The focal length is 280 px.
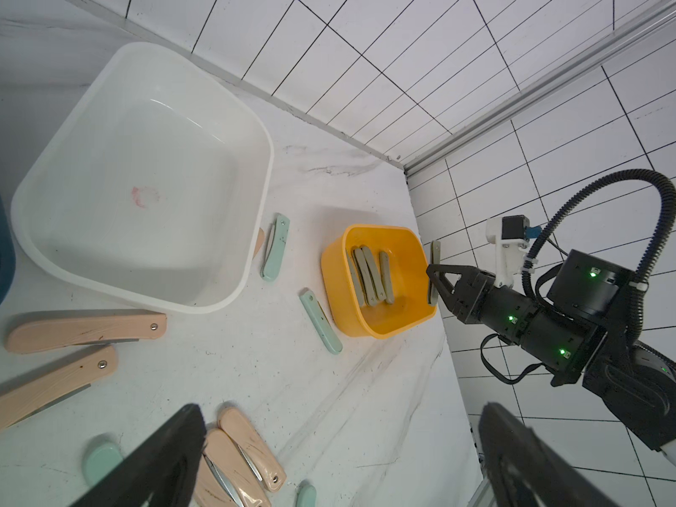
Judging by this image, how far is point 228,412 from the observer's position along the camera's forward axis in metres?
0.279

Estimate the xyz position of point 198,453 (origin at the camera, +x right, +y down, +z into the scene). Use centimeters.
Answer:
(-4.6, 6.2, 9.4)

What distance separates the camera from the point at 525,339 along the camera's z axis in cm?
33.7

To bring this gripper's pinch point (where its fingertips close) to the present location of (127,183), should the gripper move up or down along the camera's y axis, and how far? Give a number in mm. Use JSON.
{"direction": "up", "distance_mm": 116}

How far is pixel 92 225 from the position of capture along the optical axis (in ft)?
0.828

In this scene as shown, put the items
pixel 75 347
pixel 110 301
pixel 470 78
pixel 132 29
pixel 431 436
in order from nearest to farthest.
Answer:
pixel 75 347
pixel 110 301
pixel 132 29
pixel 431 436
pixel 470 78

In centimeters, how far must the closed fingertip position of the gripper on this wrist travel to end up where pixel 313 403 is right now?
29.8

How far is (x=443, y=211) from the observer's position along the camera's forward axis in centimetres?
79.0

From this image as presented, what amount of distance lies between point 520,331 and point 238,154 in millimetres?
405

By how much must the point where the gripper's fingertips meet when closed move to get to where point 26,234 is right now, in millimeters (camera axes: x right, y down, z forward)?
(-195, -62, 81)

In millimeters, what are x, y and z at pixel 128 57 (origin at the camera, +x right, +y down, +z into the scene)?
(-194, -170, 262)

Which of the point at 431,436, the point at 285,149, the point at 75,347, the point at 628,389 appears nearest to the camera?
the point at 75,347

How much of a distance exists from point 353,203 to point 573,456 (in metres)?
0.640

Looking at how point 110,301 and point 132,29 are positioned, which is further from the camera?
point 132,29

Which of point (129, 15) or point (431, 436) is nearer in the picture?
point (129, 15)

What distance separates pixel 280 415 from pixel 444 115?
670 millimetres

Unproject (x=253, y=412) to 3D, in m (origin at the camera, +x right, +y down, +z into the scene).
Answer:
(-0.091, 0.160, 0.306)

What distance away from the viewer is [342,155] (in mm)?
584

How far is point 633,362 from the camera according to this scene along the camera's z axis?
274 millimetres

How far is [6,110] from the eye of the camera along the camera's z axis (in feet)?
0.767

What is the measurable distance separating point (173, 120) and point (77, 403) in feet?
0.923

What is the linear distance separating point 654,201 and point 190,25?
79.9 cm

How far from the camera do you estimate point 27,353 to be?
20.2cm

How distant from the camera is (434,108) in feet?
2.116

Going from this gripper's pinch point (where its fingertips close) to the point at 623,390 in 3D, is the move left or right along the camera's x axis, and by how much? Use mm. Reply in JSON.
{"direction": "right", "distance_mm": 269}

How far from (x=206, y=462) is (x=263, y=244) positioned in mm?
225

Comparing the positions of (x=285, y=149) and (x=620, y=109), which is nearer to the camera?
(x=285, y=149)
